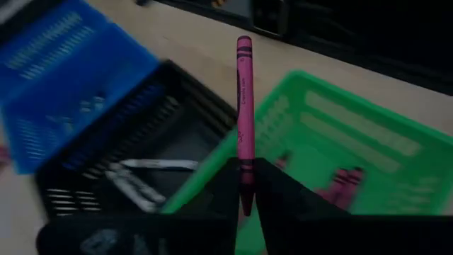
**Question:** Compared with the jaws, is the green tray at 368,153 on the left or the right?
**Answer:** Right

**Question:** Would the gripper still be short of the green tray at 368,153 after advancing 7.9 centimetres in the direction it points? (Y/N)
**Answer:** N

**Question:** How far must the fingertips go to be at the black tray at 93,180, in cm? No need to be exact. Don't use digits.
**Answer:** Nineteen centimetres

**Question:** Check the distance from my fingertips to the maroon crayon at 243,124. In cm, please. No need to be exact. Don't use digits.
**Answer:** Two centimetres

